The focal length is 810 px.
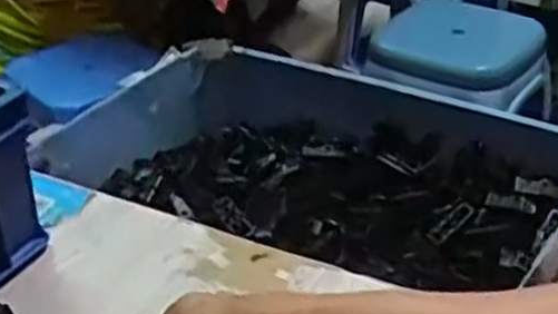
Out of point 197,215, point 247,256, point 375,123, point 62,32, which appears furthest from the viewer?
point 62,32

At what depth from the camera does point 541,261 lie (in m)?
0.620

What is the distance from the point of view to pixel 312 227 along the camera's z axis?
804 mm

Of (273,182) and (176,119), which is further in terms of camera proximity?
(176,119)

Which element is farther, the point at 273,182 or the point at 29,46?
the point at 29,46

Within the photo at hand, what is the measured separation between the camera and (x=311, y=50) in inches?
95.73

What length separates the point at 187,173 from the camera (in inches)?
31.75

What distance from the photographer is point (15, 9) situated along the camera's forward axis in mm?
1859

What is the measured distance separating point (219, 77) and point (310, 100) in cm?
11.3

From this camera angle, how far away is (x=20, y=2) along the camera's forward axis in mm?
1847

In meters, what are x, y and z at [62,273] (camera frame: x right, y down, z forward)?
(-0.153, 0.082, 0.574)

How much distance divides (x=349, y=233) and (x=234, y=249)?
278 millimetres

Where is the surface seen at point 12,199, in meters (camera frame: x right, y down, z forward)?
(-0.179, 0.029, 0.546)

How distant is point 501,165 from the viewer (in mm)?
815

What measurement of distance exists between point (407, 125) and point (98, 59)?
35.67 inches

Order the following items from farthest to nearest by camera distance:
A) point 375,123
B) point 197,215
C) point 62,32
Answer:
1. point 62,32
2. point 375,123
3. point 197,215

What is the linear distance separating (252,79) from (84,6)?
98.5cm

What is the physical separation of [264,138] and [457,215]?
0.247m

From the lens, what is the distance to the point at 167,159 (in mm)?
855

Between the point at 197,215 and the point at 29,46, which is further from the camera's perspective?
the point at 29,46

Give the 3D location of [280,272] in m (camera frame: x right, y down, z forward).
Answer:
(0.001, 0.079, 0.558)

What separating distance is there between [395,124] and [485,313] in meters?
0.505

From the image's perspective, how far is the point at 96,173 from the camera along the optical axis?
884mm
